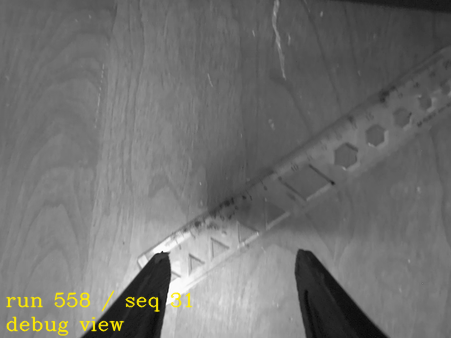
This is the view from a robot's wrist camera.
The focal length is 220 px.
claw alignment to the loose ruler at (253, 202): right: 0.009 m, up: 0.004 m
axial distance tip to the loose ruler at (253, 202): 0.036 m
